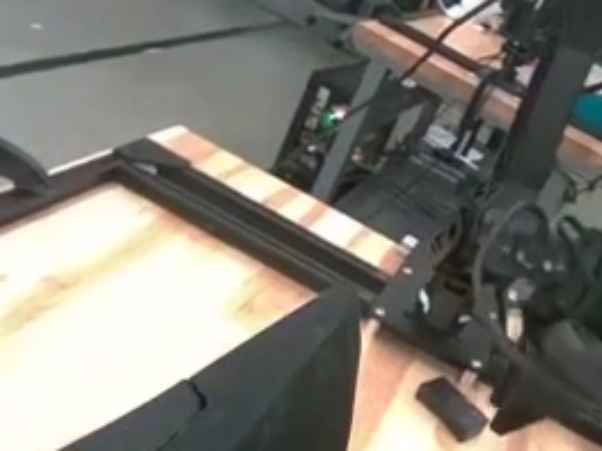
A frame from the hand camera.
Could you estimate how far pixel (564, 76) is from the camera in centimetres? 63.6
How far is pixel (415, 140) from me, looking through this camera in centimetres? 308.5
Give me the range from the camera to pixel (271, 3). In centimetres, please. 500.4
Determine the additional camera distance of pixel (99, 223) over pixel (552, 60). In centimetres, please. 12.6
